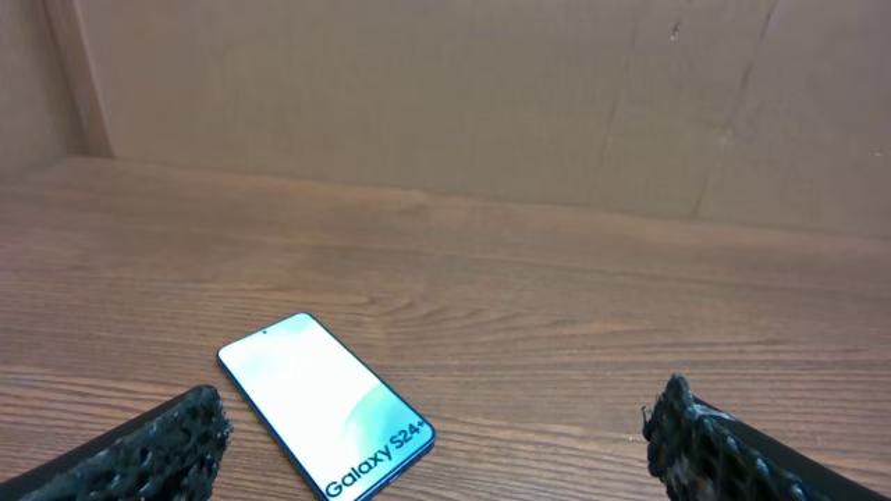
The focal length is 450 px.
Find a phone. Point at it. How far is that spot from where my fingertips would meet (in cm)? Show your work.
Where the fingertips would meet: at (442, 411), depth ≈ 9.5 cm
Phone: at (351, 433), depth ≈ 27.0 cm
Ahead = object depth - fingertip depth = 27.0 - 9.5 = 17.5 cm
Right of the fingertips ≈ -5.6 cm
Down from the fingertips ≈ 7.6 cm
Total distance = √(ahead² + right² + down²) = √(17.5² + (-5.6)² + 7.6²) = 19.9 cm
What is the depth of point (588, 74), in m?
0.54
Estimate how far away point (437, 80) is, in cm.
55.4
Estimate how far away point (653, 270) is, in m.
0.48
